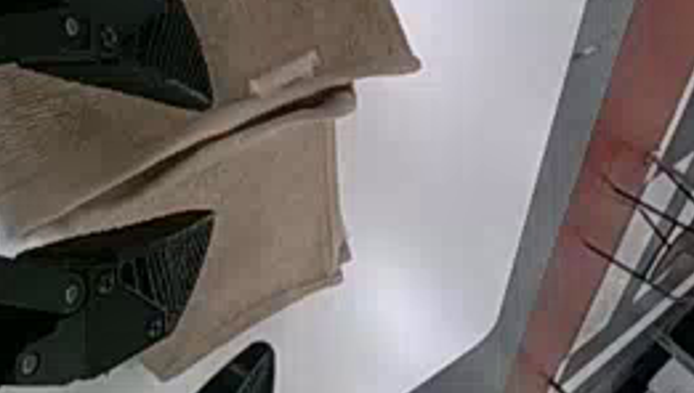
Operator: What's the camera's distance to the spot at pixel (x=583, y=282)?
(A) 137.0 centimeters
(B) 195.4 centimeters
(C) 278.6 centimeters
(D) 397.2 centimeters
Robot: D
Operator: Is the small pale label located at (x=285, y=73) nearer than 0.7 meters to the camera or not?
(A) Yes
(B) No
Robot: A
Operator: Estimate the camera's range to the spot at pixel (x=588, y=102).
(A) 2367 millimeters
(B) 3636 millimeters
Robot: A
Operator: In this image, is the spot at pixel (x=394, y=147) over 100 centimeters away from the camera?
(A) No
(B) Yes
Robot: A
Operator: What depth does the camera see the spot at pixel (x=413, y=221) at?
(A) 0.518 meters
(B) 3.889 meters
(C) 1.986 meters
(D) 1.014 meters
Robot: A
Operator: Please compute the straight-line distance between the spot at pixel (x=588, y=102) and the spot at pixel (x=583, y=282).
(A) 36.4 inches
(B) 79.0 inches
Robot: B
